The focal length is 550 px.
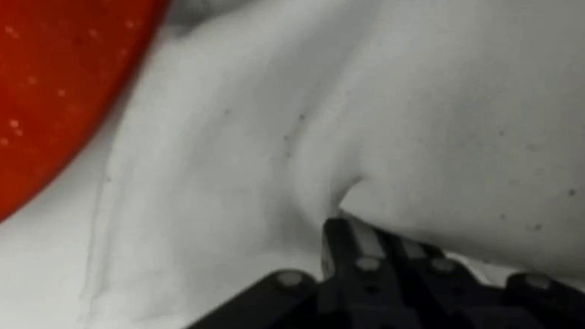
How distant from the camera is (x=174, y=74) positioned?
0.454ft

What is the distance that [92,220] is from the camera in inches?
6.57

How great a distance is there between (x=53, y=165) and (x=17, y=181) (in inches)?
0.40

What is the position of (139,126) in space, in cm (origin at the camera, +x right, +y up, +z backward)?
(-4.0, 1.0, -14.4)

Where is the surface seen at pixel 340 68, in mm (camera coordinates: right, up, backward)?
(12, 24, -141)

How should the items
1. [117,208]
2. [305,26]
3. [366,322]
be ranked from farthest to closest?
[117,208] → [305,26] → [366,322]

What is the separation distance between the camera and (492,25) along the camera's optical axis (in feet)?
0.441

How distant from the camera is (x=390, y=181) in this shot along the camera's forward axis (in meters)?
0.146

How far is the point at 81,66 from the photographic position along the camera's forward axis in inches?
4.48

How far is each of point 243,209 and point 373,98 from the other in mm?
48

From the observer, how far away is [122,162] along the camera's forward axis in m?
0.148

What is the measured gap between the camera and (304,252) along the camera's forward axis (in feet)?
0.551

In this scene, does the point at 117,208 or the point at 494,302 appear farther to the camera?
the point at 117,208

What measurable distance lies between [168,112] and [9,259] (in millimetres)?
83

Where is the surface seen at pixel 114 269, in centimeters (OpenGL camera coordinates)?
(-5.4, -3.2, -16.6)

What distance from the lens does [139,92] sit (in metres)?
0.141

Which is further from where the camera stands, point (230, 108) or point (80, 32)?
point (230, 108)

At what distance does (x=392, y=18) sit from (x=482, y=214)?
0.055 m

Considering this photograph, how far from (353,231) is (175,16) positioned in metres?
0.074

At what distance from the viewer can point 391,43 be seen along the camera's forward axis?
0.138 metres

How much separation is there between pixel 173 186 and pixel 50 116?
42mm

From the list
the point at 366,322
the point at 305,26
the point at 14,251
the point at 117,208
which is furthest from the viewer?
the point at 14,251

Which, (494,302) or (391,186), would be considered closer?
(494,302)
